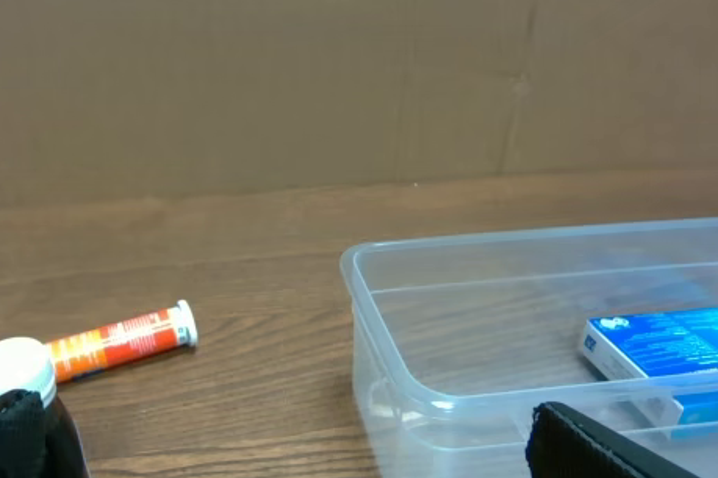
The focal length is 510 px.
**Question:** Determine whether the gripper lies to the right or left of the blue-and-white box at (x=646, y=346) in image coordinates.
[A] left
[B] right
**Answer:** A

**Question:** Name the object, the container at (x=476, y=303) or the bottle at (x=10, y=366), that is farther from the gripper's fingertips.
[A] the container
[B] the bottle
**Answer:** A

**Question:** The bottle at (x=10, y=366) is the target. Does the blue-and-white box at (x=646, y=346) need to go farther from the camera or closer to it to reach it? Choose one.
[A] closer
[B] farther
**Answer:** A

